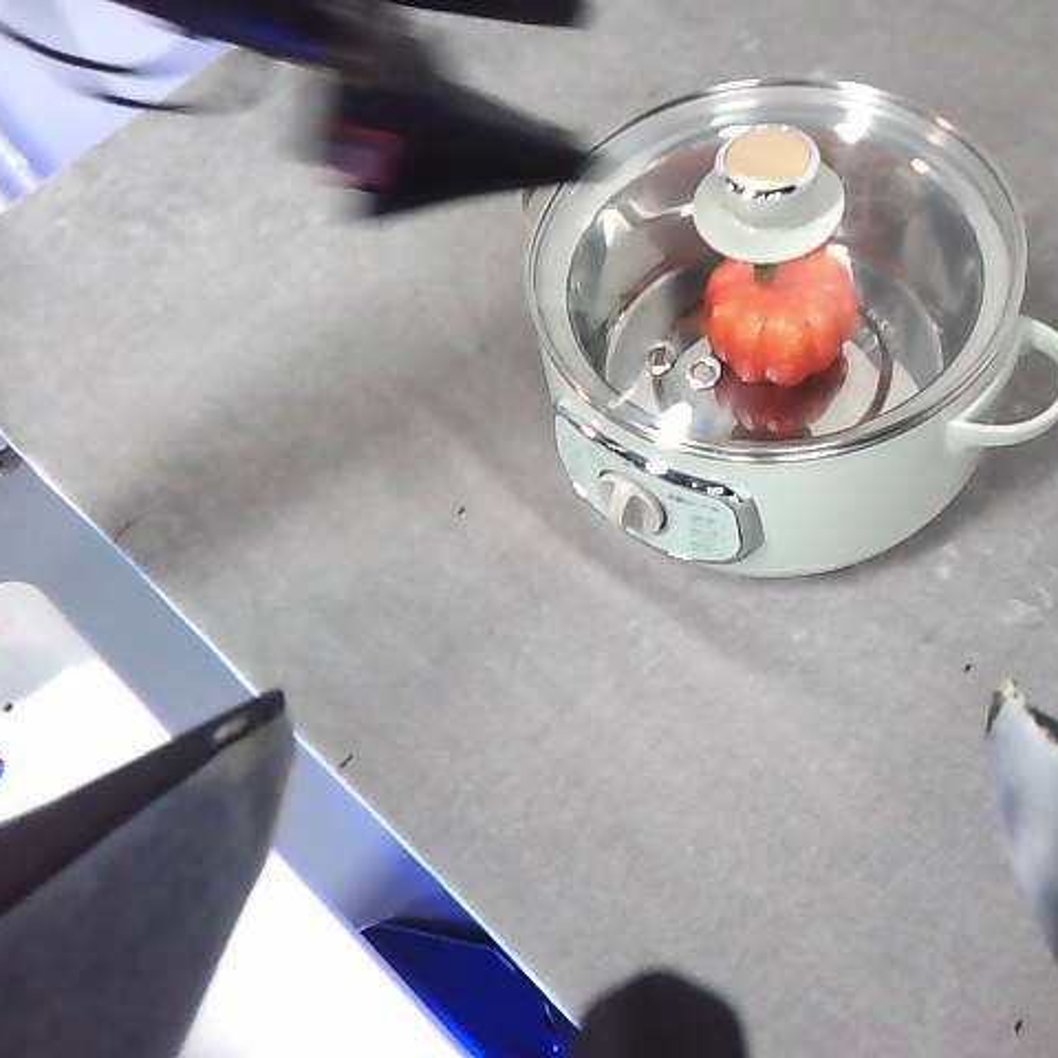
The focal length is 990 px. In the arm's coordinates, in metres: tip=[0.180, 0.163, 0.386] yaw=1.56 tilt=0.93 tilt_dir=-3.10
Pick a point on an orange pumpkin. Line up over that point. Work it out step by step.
Orange pumpkin: at (785, 320)
Where the gripper would land: (694, 1021)
Error right in the picture ≈ 0.055 m
Error up in the picture ≈ 0.306 m
Picture right, in the arm's axes = (cos(yaw), sin(yaw)) = (cos(1.56), sin(1.56)) = (0.011, 1.000)
Picture up, in the arm's axes = (-sin(yaw), cos(yaw)) = (-1.000, 0.011)
Move = error right · picture right + error up · picture up = 0.055 · (0.011, 1.000) + 0.306 · (-1.000, 0.011) = (-0.305, 0.058) m
Target = tip + move = (0.180, 0.163) + (-0.305, 0.058) = (-0.125, 0.221) m
Length of the move = √((-0.305)² + 0.058²) = 0.310 m
Lined up before the move (within 0.02 m)? 0.310 ≥ 0.02, so no
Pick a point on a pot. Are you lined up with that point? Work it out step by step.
Pot: at (825, 508)
Where the gripper would land: (694, 1021)
Error right in the picture ≈ 0.068 m
Error up in the picture ≈ 0.204 m
Picture right, in the arm's axes = (cos(yaw), sin(yaw)) = (cos(1.56), sin(1.56)) = (0.011, 1.000)
Picture up, in the arm's axes = (-sin(yaw), cos(yaw)) = (-1.000, 0.011)
Move = error right · picture right + error up · picture up = 0.068 · (0.011, 1.000) + 0.204 · (-1.000, 0.011) = (-0.203, 0.070) m
Target = tip + move = (0.180, 0.163) + (-0.203, 0.070) = (-0.023, 0.233) m
Length of the move = √((-0.203)² + 0.070²) = 0.215 m
Lined up (within 0.02 m)? 0.215 ≥ 0.02, so no
